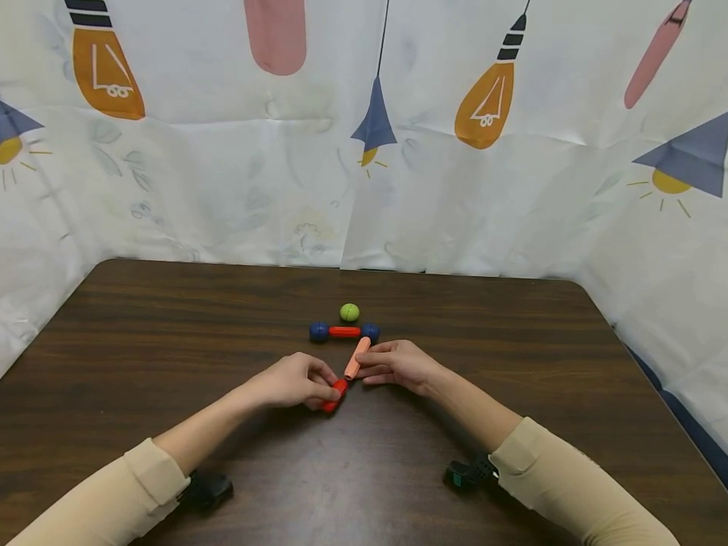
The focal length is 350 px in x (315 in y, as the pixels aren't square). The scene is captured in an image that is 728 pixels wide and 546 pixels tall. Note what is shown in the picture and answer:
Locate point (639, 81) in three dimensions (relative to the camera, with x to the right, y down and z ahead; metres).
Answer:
(0.371, -0.288, 0.493)

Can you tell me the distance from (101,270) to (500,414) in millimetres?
743

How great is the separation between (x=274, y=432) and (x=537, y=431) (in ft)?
1.075

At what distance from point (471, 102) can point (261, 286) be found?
49.7cm

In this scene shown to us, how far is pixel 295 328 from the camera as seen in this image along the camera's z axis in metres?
0.616

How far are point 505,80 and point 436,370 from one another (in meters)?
0.442

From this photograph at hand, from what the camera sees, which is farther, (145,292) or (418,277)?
(418,277)

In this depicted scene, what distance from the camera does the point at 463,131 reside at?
51.8cm

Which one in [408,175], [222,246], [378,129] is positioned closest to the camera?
[378,129]

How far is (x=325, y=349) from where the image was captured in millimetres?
590

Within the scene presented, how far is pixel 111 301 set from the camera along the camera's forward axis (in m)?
0.606

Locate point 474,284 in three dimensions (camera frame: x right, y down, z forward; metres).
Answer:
(0.234, 0.027, 0.760)

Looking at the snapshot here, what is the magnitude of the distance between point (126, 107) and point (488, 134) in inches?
20.82

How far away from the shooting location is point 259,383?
0.409 m

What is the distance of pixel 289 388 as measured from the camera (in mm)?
416

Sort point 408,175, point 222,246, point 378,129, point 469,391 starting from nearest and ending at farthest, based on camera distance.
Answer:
1. point 469,391
2. point 378,129
3. point 408,175
4. point 222,246

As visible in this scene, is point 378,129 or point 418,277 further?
point 418,277

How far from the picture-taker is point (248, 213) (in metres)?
0.635

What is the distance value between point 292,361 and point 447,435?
0.252 meters

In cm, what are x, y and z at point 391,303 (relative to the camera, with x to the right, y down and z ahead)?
(5.3, 6.7, 69.1)

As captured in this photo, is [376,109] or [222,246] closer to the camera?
[376,109]

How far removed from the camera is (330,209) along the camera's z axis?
0.666 metres

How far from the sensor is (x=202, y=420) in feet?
1.190
